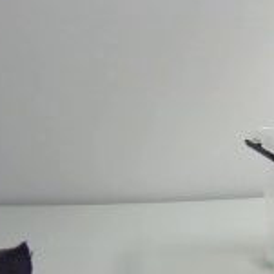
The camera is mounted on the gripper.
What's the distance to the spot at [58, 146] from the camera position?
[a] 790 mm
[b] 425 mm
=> a
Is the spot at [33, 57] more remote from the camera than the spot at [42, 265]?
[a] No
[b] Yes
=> b
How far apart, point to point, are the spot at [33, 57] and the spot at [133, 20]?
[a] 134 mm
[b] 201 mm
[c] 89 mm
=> b
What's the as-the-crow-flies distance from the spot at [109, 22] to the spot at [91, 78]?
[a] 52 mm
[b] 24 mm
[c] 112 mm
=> c
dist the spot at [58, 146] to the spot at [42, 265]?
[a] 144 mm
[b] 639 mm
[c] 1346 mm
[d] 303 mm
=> d
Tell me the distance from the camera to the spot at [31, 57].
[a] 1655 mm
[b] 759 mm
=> b
